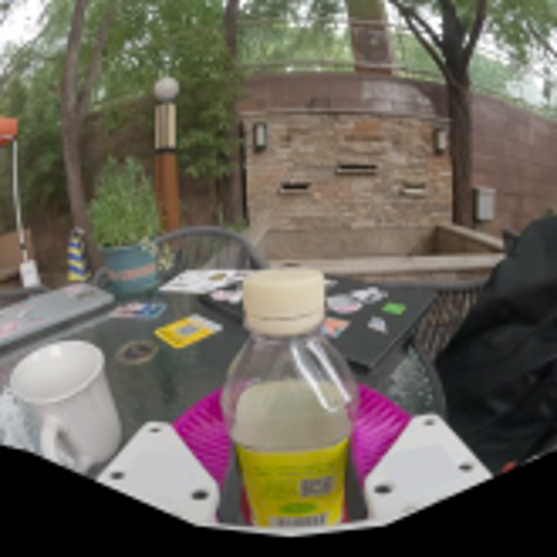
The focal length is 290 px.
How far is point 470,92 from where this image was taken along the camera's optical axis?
2.336 metres

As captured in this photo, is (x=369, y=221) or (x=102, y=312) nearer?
(x=102, y=312)

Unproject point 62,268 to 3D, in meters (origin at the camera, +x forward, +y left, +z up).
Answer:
(2.849, 2.625, 0.095)

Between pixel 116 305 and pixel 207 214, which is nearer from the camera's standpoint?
pixel 116 305

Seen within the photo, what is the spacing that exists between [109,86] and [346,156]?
2.886 metres

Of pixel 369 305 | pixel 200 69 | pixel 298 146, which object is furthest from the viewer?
pixel 298 146

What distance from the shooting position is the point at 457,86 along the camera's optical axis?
2.319 m

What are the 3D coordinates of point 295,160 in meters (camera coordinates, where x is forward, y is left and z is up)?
(3.092, -0.179, 1.309)

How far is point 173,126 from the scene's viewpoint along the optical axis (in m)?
2.278

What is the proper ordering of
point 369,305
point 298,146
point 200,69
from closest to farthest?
point 369,305, point 200,69, point 298,146

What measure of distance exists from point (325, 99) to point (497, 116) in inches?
87.42

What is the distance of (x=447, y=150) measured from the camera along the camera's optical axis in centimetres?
285.7

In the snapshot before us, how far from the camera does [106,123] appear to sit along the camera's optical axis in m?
2.513

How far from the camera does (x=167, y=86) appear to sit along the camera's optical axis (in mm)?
2093

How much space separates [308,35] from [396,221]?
8.368ft

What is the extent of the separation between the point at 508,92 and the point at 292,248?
11.906ft

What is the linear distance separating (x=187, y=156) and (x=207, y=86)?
0.786 m

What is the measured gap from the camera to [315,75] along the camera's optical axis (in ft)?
9.210

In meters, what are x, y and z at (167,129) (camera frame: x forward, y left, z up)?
(2.219, 0.994, 1.288)

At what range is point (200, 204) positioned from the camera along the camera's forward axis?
10.219 feet

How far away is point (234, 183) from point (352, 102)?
165.9 centimetres

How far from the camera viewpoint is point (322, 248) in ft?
10.907

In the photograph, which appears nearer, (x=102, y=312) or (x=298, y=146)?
(x=102, y=312)
